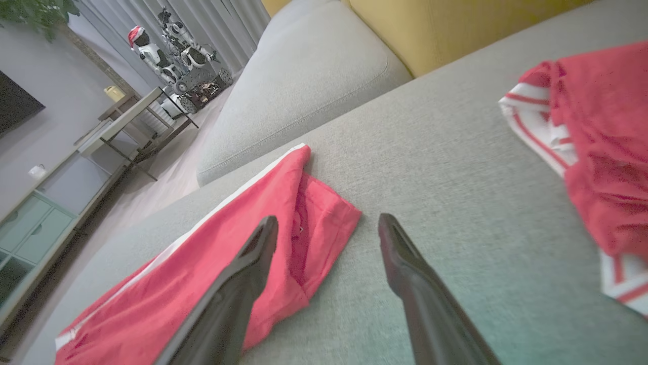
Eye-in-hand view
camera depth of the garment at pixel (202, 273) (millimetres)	229
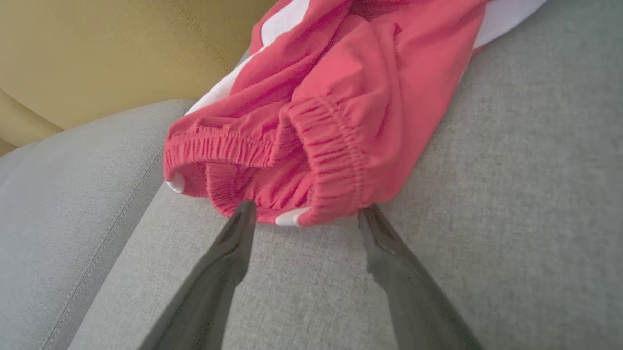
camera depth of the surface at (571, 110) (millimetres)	110
